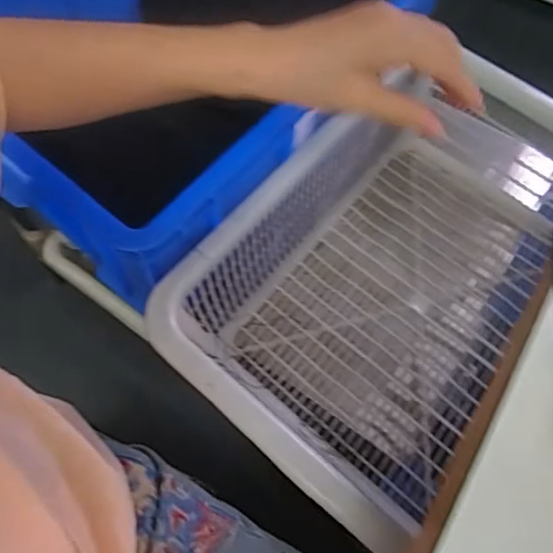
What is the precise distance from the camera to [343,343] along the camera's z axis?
55.1 cm

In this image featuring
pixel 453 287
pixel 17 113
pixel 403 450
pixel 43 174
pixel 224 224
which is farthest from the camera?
pixel 453 287

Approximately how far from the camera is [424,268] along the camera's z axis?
23.24 inches

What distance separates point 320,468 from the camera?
38.7cm

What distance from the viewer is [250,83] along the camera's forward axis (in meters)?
0.279

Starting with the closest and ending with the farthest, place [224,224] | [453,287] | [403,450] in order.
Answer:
[224,224] → [403,450] → [453,287]

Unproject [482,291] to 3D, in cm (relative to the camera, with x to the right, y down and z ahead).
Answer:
(23.5, 1.5, 59.2)

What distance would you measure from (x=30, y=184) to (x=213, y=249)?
16.2cm

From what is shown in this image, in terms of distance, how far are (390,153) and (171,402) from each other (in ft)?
2.003

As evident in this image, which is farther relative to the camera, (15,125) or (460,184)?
(460,184)

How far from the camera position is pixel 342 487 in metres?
0.384

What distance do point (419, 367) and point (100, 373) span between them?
638mm

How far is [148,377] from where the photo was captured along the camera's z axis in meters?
0.983

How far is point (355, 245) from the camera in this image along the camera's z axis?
59.3cm

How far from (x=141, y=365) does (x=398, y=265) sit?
0.583 meters

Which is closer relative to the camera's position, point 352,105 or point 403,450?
point 352,105

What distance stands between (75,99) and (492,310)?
482mm

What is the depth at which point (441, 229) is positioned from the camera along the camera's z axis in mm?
614

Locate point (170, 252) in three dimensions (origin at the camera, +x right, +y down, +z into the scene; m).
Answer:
(-0.085, -0.021, 0.415)

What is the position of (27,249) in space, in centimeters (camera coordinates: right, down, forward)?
(-45.5, -5.1, 94.4)

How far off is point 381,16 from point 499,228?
16.98 inches

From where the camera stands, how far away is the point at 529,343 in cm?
30.2

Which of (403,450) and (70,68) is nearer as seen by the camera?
(70,68)
